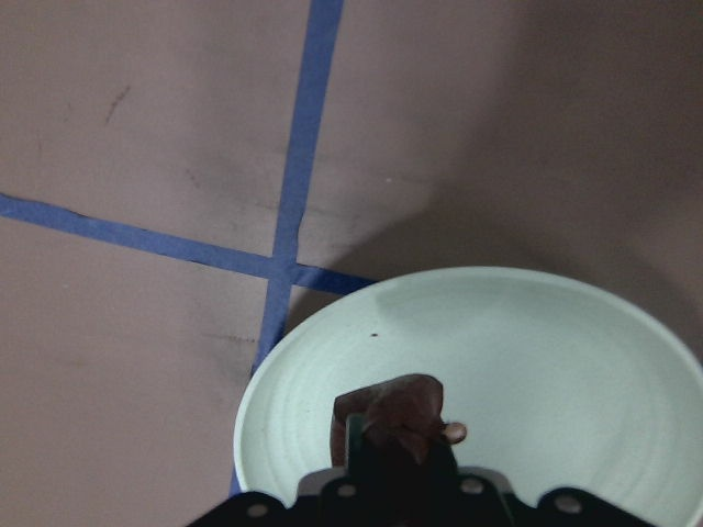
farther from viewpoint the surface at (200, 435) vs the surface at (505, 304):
surface at (200, 435)
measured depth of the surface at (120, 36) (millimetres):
175
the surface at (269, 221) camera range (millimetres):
200
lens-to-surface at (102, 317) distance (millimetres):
229
